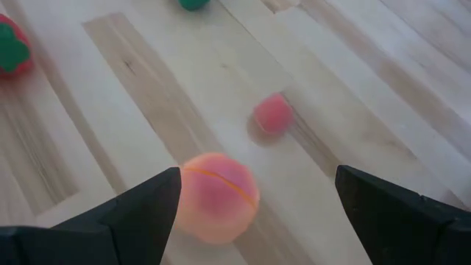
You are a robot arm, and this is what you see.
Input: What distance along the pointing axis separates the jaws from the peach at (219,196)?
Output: About 1.1 centimeters along the axis.
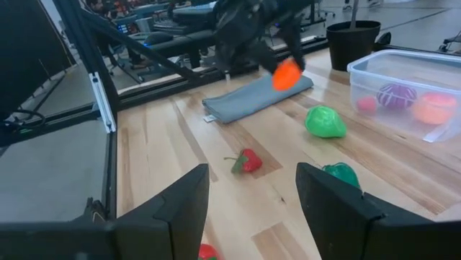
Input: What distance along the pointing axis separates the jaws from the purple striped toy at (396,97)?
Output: About 23.6 centimeters along the axis.
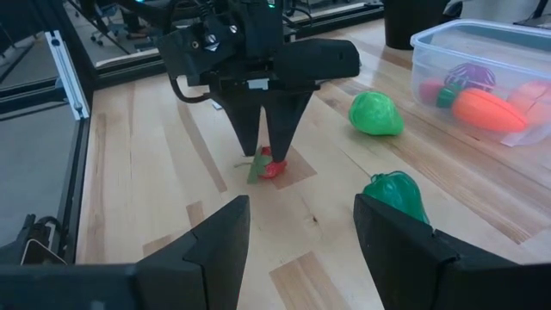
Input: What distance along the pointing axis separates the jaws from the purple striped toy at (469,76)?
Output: About 21.1 centimeters along the axis.
